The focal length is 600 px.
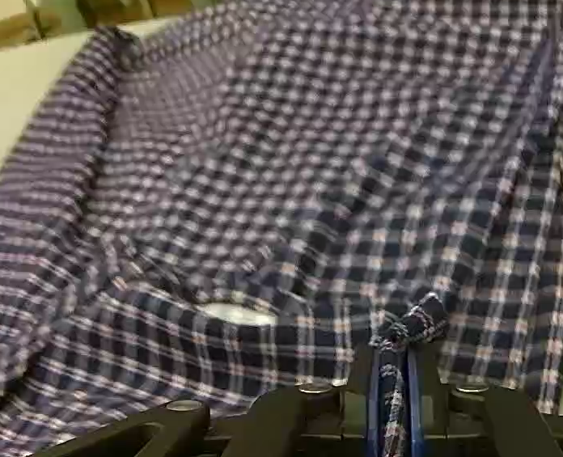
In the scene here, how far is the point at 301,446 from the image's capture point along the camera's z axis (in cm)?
8.5

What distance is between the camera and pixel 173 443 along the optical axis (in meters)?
0.078

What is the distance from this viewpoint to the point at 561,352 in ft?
0.529

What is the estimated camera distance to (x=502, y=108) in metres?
0.246

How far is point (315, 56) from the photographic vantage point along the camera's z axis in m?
0.304

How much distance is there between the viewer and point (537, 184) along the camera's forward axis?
206 mm

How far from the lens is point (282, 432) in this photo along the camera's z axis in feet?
0.269

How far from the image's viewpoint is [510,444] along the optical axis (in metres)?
0.074

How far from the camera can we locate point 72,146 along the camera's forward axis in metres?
0.381
